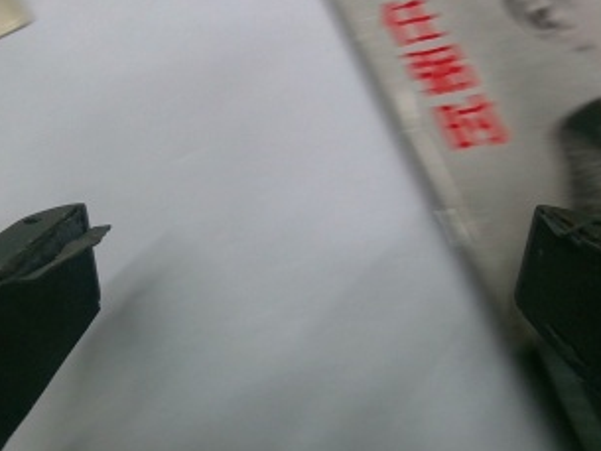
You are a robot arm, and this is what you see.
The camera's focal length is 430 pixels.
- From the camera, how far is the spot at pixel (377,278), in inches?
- 4.4 inches
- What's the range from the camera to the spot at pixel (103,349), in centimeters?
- 10.2 centimeters
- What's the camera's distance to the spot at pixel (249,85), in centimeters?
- 12.9 centimeters
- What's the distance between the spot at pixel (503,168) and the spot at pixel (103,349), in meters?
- 0.118 meters
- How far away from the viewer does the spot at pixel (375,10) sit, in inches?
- 5.5 inches
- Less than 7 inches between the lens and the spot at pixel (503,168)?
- Yes
